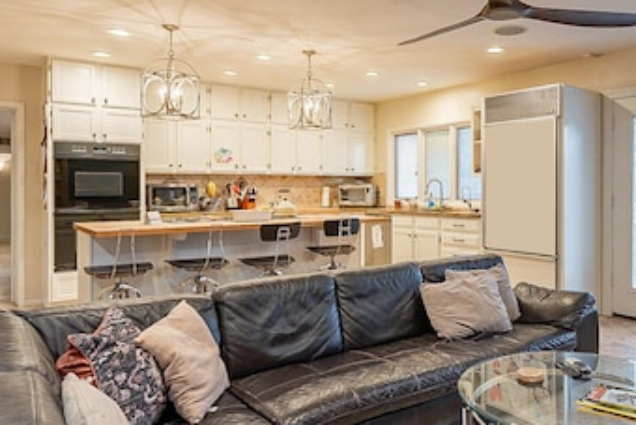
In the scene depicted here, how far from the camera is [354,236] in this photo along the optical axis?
529 centimetres

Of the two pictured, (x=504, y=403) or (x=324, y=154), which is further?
(x=324, y=154)

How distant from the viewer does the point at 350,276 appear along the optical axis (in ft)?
10.1

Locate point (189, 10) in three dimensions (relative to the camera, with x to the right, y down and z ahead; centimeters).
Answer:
(-90, -149, 414)

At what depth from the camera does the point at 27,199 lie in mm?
6493

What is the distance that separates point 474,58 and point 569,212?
6.00ft

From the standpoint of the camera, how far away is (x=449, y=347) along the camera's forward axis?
9.27 ft

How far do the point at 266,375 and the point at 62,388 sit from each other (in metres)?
1.04

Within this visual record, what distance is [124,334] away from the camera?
2.29 meters

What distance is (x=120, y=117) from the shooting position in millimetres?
6219

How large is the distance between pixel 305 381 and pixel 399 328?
83 centimetres

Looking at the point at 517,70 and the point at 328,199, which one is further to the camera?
the point at 328,199

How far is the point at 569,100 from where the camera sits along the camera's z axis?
459 cm

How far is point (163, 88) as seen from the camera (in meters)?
4.37

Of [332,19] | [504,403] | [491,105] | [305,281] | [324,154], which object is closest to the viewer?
[504,403]

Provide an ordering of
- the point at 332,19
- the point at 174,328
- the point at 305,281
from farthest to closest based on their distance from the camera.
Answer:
the point at 332,19, the point at 305,281, the point at 174,328

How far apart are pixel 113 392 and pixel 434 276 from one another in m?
1.93

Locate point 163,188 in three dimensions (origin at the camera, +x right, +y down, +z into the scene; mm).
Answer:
(-1736, -306, 6849)

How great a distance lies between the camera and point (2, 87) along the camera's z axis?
20.7ft

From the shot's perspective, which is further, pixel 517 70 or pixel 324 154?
pixel 324 154

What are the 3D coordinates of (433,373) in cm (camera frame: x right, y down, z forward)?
(55, 75, 250)

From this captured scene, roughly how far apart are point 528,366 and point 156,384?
1.54 m

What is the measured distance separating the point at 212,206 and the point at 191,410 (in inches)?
200
